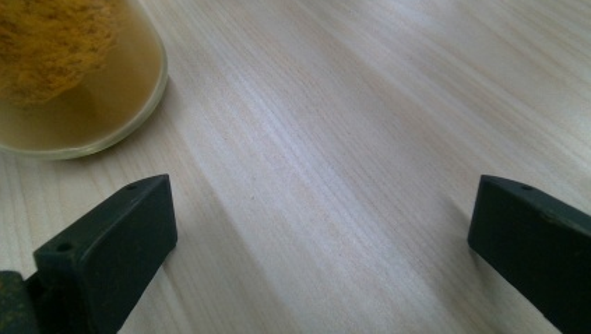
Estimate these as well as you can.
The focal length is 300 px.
How far does the spot at pixel (186, 284) lie from the point of view of this shot in centimeters? Round it.
=> 5 cm.
Where in the image do you see the yellow jar, and how far from the camera (in centimeters)?
=> (69, 67), 4 cm
